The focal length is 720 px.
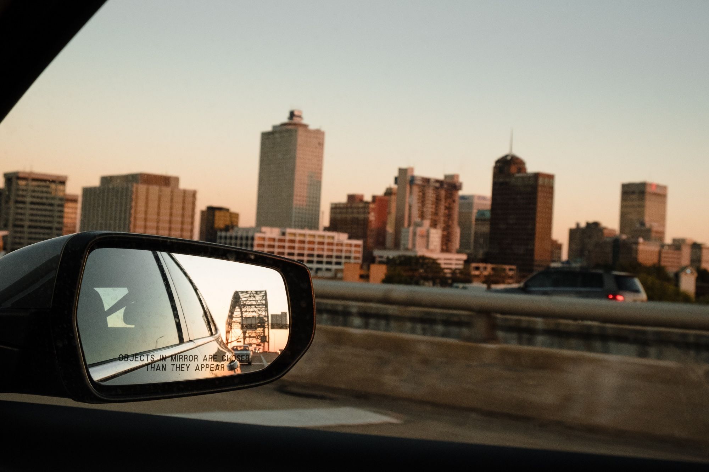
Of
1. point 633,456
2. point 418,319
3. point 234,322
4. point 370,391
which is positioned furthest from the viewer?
point 418,319

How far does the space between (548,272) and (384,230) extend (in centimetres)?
641

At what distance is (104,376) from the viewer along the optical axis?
1568 millimetres

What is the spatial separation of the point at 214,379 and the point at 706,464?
102 inches

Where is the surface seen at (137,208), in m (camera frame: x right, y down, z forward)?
(-0.98, -0.12, 3.23)

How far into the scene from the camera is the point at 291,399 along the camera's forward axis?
5172 mm

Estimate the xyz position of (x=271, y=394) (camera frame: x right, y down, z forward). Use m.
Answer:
(-0.61, 1.16, 5.25)

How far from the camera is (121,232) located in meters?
1.70

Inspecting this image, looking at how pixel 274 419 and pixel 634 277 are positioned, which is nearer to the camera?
pixel 274 419

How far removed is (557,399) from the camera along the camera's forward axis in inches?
195

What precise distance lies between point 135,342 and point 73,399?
0.72 feet

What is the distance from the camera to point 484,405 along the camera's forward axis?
5184 millimetres

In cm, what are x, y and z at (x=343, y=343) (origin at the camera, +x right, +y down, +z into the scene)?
(-9, 90, 600)

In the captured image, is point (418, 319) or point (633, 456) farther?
point (418, 319)

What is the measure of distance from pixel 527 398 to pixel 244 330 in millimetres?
3712

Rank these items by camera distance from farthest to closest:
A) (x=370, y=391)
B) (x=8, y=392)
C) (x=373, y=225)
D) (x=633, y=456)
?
(x=373, y=225), (x=370, y=391), (x=633, y=456), (x=8, y=392)

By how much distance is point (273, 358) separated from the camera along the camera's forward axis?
1.88 meters

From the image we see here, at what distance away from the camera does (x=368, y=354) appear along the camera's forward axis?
5852 millimetres

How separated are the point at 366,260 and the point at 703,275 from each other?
7914cm

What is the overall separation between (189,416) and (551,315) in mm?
2884

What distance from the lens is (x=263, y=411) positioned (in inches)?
173

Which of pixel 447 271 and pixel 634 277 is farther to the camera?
pixel 447 271

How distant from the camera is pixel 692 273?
7438 cm
